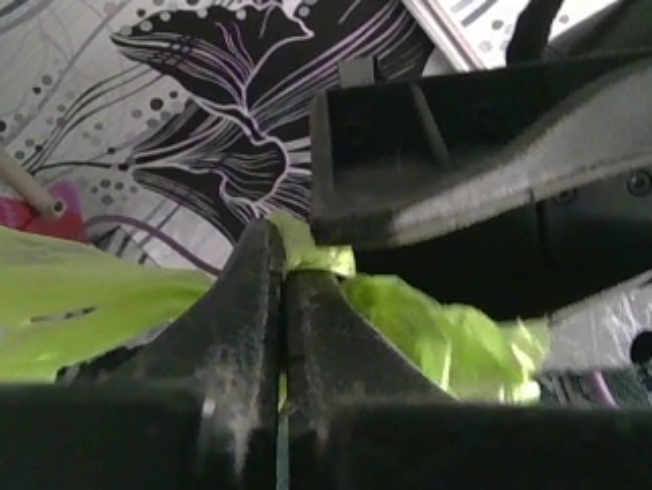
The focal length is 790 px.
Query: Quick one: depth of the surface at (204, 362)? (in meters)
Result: 0.085 meters
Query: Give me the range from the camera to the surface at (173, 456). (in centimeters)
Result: 3.5 centimeters
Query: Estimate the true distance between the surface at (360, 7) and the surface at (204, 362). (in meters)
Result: 0.755 meters
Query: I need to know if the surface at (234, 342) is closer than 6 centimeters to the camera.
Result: Nope
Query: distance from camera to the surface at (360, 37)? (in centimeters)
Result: 81.1 centimeters
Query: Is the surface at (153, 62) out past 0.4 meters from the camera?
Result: Yep
